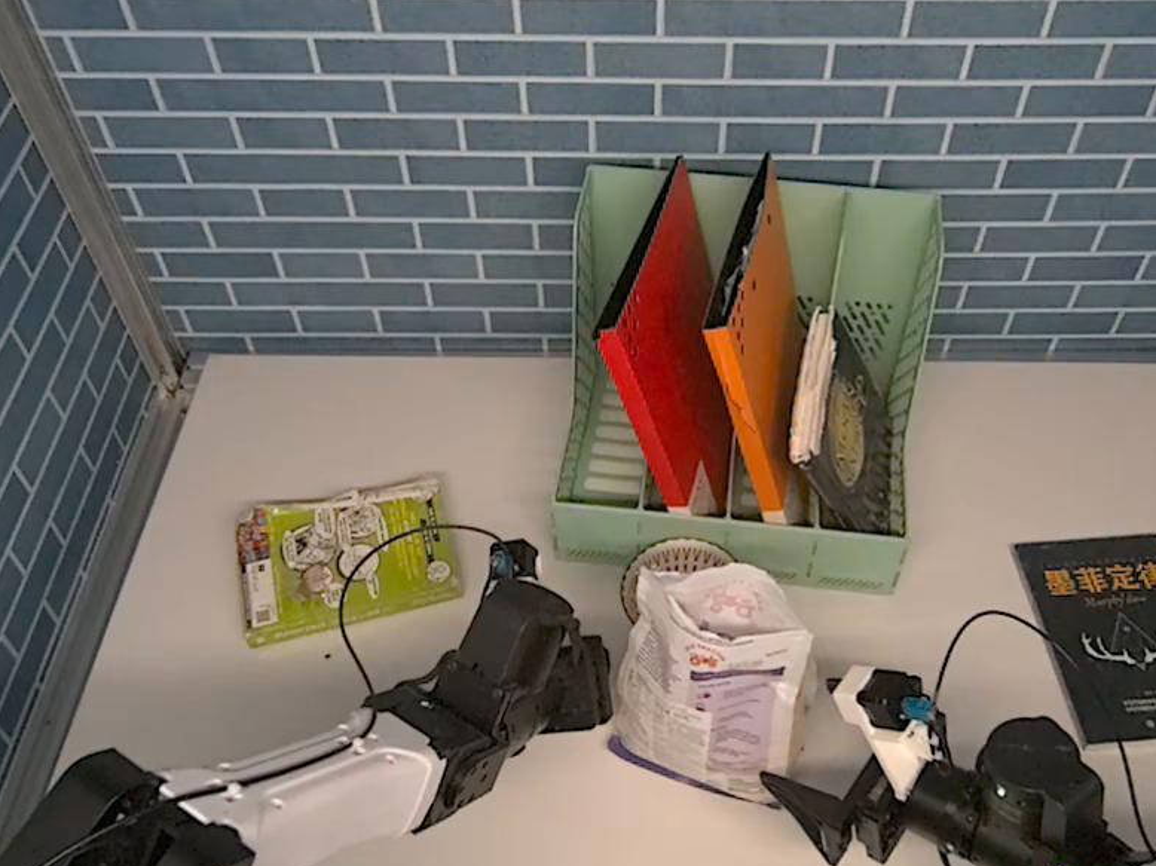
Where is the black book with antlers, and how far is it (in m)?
(1134, 661), 0.985 m
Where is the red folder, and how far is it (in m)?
(663, 360), 0.864 m
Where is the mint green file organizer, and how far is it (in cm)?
(874, 250), 105.0 cm
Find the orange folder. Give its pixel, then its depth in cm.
(760, 352), 93.5 cm
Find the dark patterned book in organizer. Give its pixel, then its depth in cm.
(855, 483), 99.5 cm
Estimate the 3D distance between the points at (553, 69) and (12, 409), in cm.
57.0
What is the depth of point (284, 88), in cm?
100.9
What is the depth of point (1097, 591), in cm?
103.2
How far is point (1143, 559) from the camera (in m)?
1.058
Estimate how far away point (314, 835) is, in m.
0.546
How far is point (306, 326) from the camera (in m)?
1.239
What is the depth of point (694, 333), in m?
0.829
